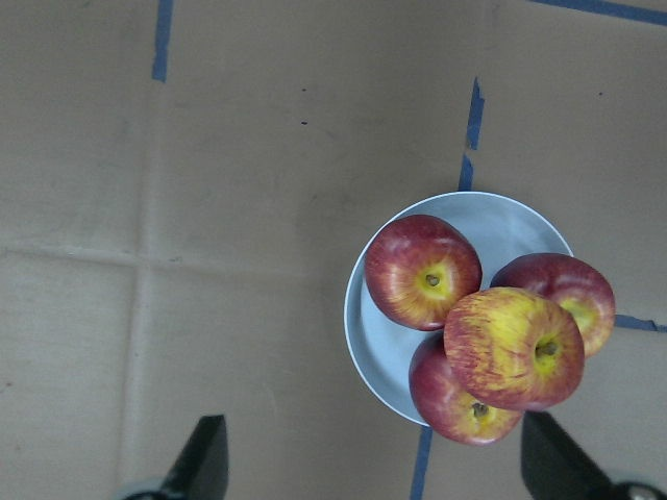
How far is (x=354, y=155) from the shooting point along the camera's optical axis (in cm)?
36.3

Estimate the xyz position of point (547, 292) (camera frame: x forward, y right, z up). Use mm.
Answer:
(313, 138, -26)

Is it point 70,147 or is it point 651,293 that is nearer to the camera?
point 70,147

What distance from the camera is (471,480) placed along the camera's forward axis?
1.308 ft

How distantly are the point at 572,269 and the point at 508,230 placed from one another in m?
0.06

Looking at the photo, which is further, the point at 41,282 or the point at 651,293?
the point at 651,293

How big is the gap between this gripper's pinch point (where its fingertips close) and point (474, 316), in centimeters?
13.1

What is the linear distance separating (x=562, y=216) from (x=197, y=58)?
0.983 feet

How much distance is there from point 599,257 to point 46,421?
451 millimetres

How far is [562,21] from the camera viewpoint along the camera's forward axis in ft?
1.18

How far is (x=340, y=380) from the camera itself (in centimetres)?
38.3

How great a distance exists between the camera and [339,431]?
0.39 meters

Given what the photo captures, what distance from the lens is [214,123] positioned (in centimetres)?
35.5

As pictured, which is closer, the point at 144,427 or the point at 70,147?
the point at 70,147

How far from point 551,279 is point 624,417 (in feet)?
0.59

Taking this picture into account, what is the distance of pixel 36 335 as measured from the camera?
0.36 meters

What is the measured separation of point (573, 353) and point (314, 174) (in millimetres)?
210

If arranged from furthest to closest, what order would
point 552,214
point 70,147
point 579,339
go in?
point 552,214 > point 70,147 > point 579,339

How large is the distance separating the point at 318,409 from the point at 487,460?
14.7cm

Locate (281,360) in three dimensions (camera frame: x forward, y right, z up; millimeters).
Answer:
(378, -41, -85)

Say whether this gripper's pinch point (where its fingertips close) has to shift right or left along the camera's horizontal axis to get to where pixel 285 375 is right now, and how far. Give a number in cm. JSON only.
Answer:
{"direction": "left", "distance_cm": 5.1}

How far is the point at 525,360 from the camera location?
256mm

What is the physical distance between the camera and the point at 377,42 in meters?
0.36

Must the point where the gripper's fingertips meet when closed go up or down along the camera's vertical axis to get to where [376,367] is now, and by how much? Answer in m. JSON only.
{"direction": "down", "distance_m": 0.031}

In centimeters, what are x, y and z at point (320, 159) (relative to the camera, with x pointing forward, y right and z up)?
(36.3, -1.1, 6.9)

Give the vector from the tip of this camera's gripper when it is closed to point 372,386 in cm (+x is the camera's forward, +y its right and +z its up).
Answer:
(20.3, 1.6, -4.4)

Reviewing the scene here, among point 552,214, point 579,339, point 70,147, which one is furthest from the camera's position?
point 552,214
